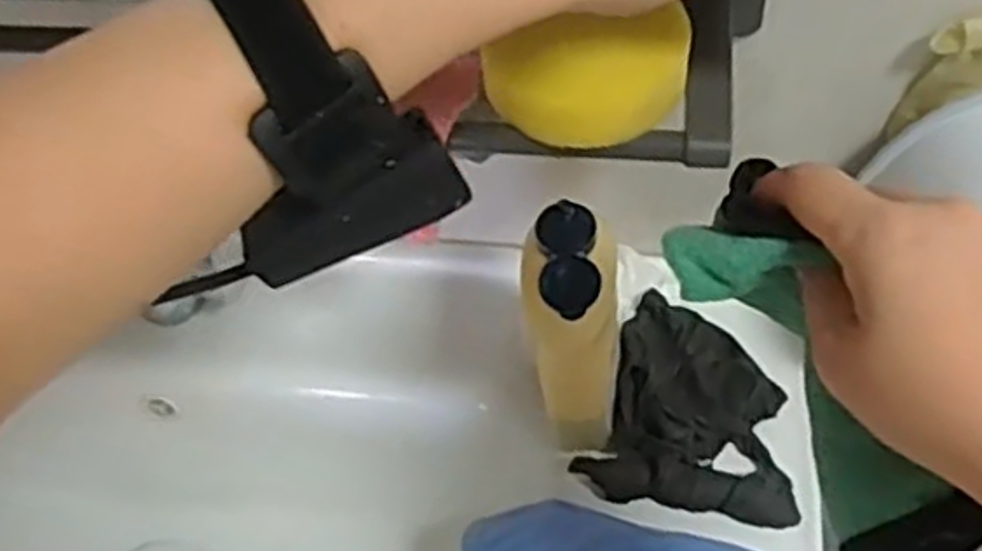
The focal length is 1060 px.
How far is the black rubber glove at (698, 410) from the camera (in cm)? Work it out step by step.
Endpoints: (658, 292), (658, 504)
True size ≈ 13.6 cm
Apparent size = 504 - 292 = 212 px
Distance from the camera = focal length × true size / apparent size = 1060 × 13.6 / 212 = 68.0 cm
